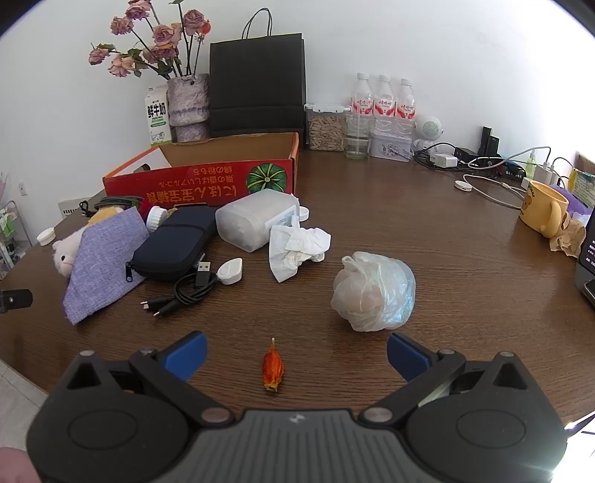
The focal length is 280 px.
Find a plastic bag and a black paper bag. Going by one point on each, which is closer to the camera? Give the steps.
Plastic bag: at (375, 287), depth ≈ 18.6 cm
Black paper bag: at (257, 87), depth ≈ 59.6 cm
Compare the depths: 18.6 < 59.6
Closer to the camera: plastic bag
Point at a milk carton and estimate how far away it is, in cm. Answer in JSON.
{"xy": [158, 116], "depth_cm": 66.1}
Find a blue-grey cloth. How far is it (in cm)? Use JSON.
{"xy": [110, 242], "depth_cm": 26.1}
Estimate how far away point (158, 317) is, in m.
0.23
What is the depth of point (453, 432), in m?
0.04
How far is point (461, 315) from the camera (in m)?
0.23
